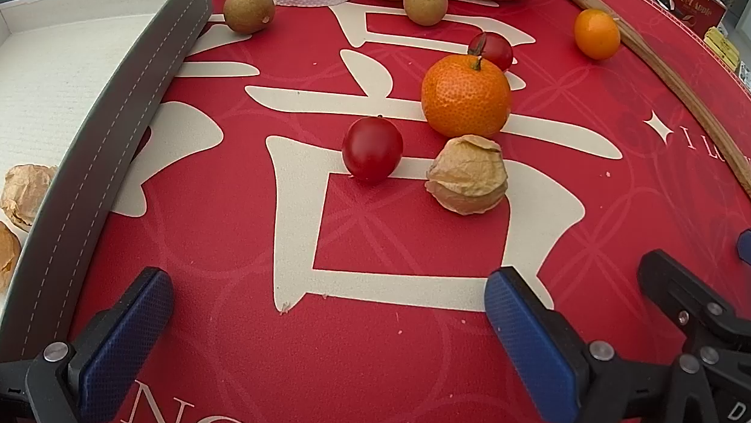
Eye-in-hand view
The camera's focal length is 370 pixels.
The estimated width of the cherry tomato at x=372, y=147 is 0.8 in.
Straight-line distance, the small orange at x=466, y=95 to the cherry tomato at x=372, y=147: 1.6 in.
